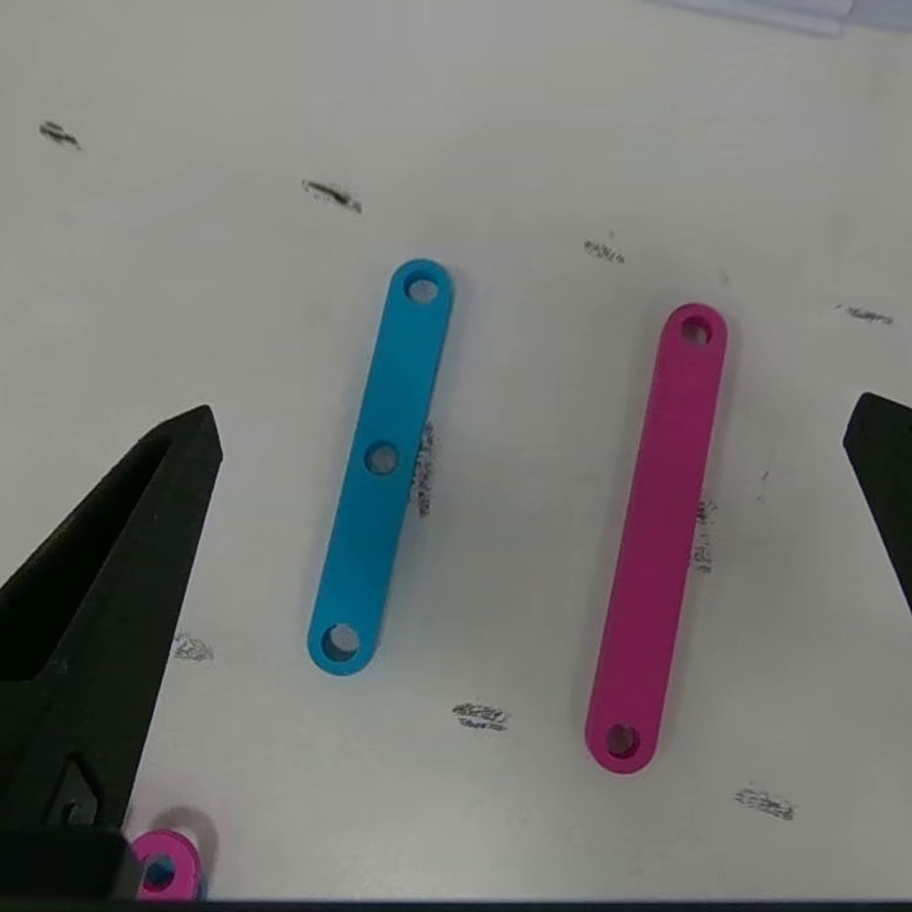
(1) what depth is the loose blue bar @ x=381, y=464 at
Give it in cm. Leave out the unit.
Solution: 23.0
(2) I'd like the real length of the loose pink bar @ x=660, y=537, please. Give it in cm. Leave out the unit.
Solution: 12.8
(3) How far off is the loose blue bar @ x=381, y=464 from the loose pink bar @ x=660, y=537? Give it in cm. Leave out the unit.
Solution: 7.8
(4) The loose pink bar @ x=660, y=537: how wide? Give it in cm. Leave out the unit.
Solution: 2.0
